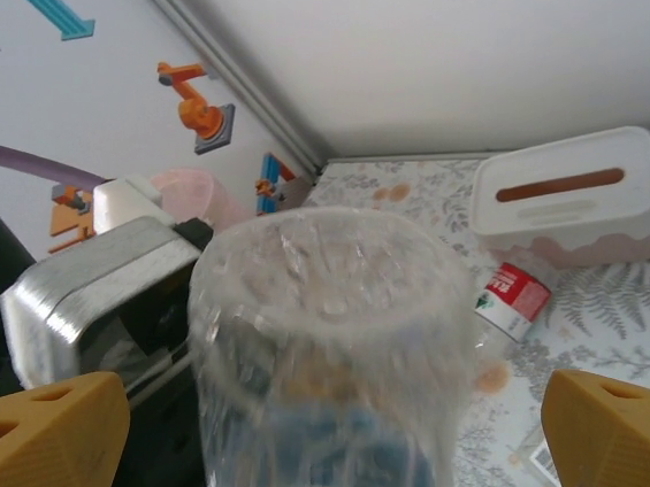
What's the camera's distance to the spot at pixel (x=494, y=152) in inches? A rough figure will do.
28 in

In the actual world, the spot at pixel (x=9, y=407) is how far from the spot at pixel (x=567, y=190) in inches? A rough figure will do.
21 in

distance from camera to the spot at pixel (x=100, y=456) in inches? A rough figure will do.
3 in

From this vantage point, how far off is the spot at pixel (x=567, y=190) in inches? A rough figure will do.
19 in

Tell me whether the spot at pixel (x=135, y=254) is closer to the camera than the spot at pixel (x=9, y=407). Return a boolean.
false

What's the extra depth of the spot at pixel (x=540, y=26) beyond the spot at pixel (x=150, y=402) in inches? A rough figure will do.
15 in

